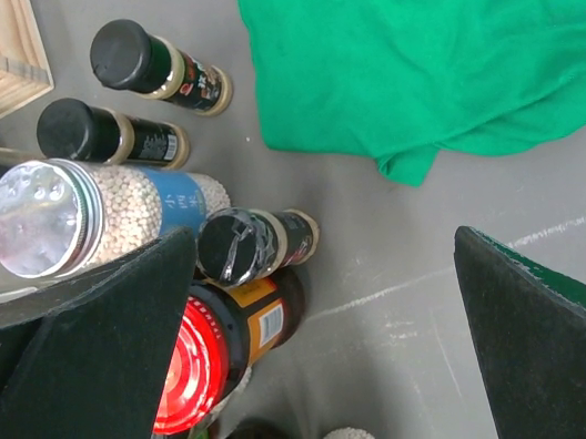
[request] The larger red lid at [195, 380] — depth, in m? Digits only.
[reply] 0.194
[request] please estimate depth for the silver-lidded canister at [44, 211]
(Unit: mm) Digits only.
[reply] 202
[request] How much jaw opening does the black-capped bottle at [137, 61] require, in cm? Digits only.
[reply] 3.6
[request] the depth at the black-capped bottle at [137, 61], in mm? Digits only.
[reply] 245
